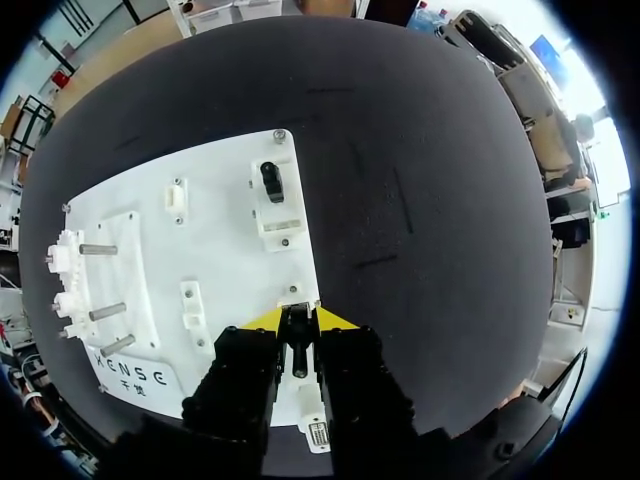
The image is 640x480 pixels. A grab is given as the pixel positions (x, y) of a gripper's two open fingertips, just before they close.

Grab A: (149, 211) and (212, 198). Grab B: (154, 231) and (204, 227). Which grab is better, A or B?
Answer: A

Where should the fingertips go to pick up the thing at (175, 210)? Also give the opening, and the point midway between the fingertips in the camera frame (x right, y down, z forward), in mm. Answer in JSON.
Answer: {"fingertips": [[160, 206], [196, 200]], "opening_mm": 34, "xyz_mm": [-99, -23, 138]}

